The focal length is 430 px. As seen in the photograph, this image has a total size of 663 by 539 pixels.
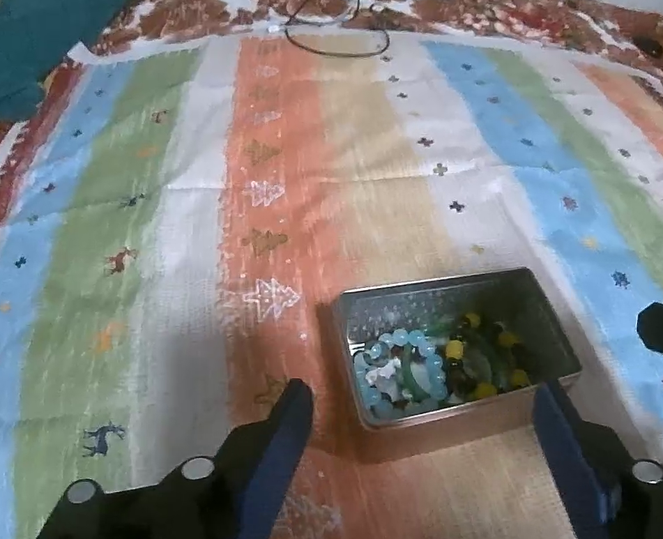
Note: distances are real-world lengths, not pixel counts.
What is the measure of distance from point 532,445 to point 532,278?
0.384 ft

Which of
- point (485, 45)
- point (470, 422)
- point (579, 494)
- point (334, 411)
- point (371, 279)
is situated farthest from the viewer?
point (485, 45)

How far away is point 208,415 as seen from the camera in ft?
0.856

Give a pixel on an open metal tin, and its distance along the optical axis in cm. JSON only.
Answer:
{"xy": [450, 358], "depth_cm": 27.3}

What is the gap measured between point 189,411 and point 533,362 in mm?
240

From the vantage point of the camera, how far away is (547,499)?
0.720 ft

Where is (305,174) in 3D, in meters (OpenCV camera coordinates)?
(-0.028, -0.095, 0.429)

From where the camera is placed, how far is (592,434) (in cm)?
7.8

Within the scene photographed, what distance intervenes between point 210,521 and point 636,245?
0.478 meters

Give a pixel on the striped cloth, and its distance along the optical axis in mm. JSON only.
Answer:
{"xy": [345, 155], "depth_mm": 452}

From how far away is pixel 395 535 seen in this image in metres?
0.214

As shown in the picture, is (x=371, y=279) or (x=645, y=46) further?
(x=645, y=46)

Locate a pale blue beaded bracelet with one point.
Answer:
[397,372]

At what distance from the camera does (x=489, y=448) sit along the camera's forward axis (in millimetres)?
252

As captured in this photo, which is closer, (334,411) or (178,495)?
(178,495)

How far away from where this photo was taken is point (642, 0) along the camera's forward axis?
85.5 centimetres

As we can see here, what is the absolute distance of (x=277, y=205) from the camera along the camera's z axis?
39.6 cm

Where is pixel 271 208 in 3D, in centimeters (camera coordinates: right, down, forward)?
(-5.6, -5.5, 39.2)

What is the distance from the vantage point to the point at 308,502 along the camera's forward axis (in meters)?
0.229

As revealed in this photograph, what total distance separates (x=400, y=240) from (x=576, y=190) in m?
0.234
